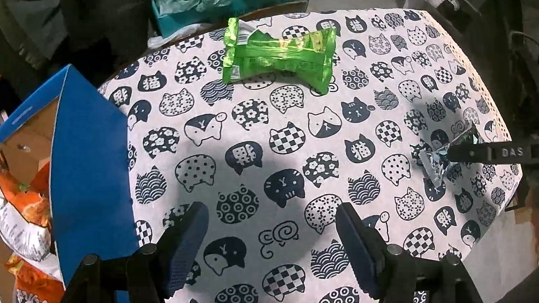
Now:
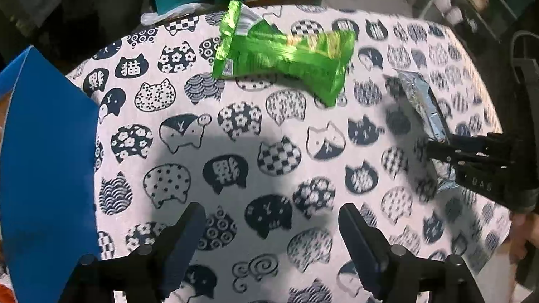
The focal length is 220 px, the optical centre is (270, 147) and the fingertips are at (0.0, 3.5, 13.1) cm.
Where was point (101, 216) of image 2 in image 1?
[138, 207]
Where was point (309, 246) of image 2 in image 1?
[323, 210]
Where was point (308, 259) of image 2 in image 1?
[324, 222]
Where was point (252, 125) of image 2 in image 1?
[261, 116]
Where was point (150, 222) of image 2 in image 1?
[183, 205]
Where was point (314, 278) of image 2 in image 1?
[332, 239]
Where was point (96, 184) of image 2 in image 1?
[132, 180]
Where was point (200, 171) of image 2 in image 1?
[223, 157]
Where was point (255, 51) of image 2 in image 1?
[255, 56]
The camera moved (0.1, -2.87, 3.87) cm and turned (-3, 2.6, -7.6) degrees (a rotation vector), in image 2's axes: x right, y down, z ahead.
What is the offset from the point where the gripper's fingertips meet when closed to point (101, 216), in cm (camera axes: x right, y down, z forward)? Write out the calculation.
Match in image 1: (138, 207)
Lens distortion: too large to triangulate
Estimated depth: about 14.3 cm
Right of the camera: about -14.8 cm
Down from the camera: about 6.1 cm
Offset = (right, down, depth) - fingertips = (-14.8, 6.1, 14.3) - (0.0, 3.5, 13.1) = (-14.8, 2.6, 1.2) cm
If I closed now, would that point be between the fingertips? no
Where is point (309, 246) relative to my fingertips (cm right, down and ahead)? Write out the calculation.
Match in image 1: (323, 210)
Lens distortion: too large to triangulate
Estimated depth: about 17.7 cm
Right of the camera: about 3.5 cm
Down from the camera: about 8.7 cm
Offset = (right, down, depth) - fingertips = (3.5, 8.7, 17.7) - (0.0, 3.5, 13.1) = (3.5, 5.2, 4.6) cm
If I closed now, would that point be between the fingertips? no
